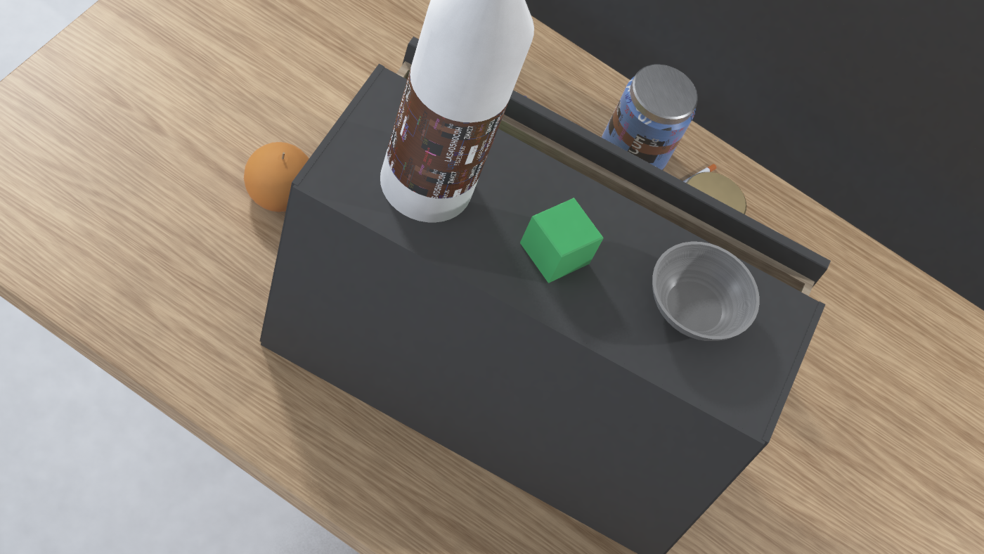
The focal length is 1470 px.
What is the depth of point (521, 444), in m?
1.505
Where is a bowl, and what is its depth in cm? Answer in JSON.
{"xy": [705, 291], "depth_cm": 137.9}
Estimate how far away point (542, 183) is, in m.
1.406
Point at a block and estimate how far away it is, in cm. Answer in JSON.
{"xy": [561, 240], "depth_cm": 131.7}
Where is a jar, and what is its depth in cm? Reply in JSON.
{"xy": [653, 114], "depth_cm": 172.4}
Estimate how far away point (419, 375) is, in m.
1.491
